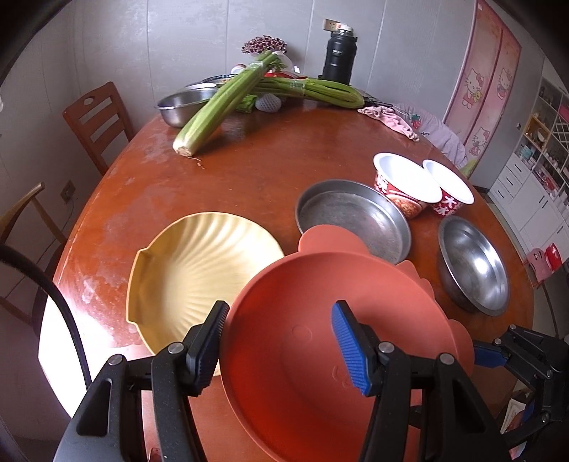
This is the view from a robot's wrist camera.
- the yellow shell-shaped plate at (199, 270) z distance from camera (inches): 7.7
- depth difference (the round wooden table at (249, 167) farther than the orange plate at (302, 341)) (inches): 7.5
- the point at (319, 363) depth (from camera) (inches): 4.5
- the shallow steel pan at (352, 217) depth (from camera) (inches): 10.3
